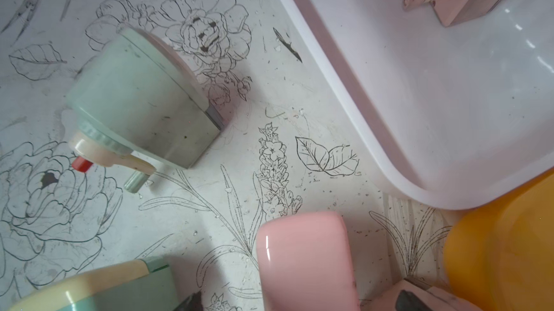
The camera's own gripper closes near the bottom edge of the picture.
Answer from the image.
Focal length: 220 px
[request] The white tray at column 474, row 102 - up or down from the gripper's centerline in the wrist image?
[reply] Up
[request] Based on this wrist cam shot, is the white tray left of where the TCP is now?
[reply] No
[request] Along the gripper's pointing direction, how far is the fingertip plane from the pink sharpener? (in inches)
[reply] 0.8 in
